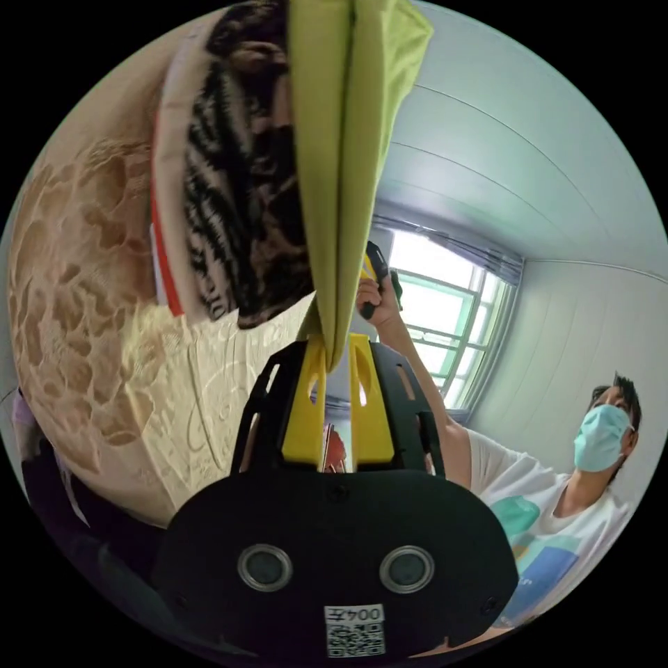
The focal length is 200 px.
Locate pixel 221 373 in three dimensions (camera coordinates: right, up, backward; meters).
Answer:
(-0.229, -0.064, -0.350)

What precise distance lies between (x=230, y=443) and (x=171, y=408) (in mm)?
239

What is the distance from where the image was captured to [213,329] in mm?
302

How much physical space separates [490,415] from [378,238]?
2871mm

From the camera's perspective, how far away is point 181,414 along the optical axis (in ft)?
0.758

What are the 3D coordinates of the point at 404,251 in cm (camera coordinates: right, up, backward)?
(82.3, 108.6, -216.9)

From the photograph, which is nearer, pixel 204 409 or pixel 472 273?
pixel 204 409

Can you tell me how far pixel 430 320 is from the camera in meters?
2.440

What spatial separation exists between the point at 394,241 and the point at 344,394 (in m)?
2.064

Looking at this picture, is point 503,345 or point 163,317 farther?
point 503,345

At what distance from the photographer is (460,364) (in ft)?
8.528

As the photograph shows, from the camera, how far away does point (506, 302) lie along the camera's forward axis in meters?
2.042

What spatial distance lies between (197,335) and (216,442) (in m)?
0.232

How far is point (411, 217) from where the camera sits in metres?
1.893

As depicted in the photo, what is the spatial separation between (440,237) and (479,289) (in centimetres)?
92.6

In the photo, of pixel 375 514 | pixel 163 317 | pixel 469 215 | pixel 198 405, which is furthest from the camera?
pixel 469 215

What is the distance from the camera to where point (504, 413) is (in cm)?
196.1

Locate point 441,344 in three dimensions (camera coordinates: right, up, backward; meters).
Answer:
(1.453, -0.040, -2.510)

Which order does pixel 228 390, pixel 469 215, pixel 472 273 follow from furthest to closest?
pixel 472 273 → pixel 469 215 → pixel 228 390

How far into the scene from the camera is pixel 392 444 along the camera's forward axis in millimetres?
65

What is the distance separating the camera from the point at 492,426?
2107 mm

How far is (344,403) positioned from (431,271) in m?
2.086

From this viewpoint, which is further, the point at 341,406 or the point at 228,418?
the point at 341,406
